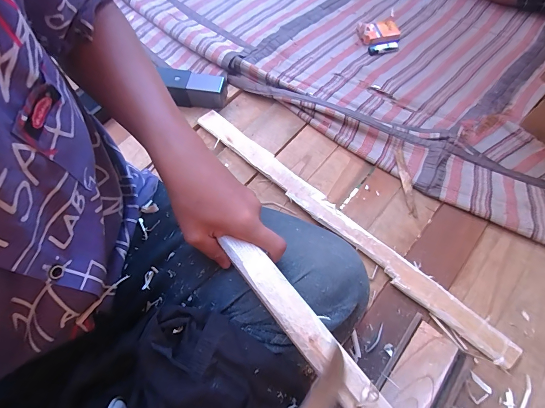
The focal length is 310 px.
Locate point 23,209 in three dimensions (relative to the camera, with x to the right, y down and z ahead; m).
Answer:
(-0.174, 0.004, 0.218)

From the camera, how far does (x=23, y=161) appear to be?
210 millimetres

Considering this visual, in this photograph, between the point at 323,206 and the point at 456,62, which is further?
the point at 456,62

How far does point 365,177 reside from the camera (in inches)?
24.98

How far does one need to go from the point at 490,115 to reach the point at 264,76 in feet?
1.66

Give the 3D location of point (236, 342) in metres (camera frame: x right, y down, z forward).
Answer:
(-0.036, 0.138, 0.311)

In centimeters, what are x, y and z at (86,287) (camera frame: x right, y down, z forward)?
(-17.1, 7.7, 28.6)

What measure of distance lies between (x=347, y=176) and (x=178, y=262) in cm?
40.1

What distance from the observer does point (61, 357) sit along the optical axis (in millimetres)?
342

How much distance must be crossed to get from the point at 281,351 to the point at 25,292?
0.24 m

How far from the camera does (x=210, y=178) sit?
0.30 m

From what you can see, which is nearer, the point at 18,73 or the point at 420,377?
the point at 18,73

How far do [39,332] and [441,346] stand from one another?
19.80 inches

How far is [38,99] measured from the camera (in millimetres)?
216

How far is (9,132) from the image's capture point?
0.647 feet

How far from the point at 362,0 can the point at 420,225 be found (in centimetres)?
67.6

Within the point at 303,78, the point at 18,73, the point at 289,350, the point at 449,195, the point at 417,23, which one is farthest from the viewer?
the point at 417,23

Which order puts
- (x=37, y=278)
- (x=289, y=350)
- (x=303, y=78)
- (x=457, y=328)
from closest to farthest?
1. (x=37, y=278)
2. (x=289, y=350)
3. (x=457, y=328)
4. (x=303, y=78)

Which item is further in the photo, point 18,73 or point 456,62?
point 456,62

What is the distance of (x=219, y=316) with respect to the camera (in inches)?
12.58

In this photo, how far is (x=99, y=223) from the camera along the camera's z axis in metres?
0.30

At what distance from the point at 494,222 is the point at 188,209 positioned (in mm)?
578

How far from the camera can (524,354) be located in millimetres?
497
